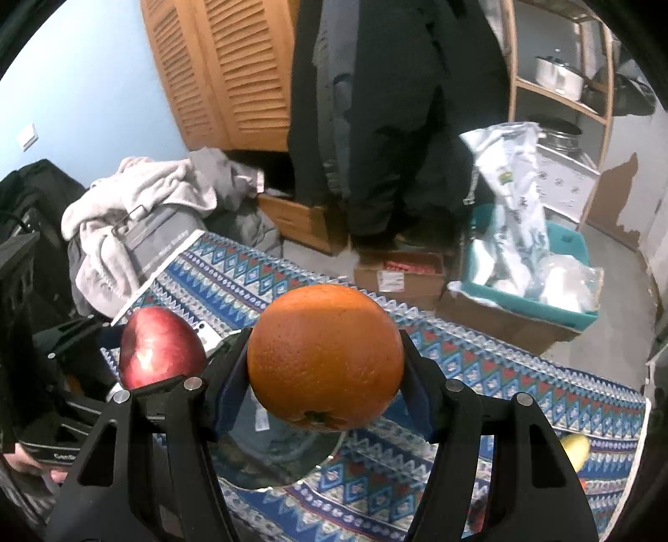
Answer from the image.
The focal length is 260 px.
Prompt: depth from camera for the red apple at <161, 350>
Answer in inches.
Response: About 5.1 in from the camera.

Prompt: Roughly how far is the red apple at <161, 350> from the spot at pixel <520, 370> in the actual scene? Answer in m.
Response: Looks like 0.424 m.

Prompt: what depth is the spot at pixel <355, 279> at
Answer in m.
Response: It's roughly 0.750 m from the lens.

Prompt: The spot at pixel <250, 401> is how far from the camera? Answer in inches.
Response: 13.3 in.

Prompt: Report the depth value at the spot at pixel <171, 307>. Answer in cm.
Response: Close to 47.8 cm.

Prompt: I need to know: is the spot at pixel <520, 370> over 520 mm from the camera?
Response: No

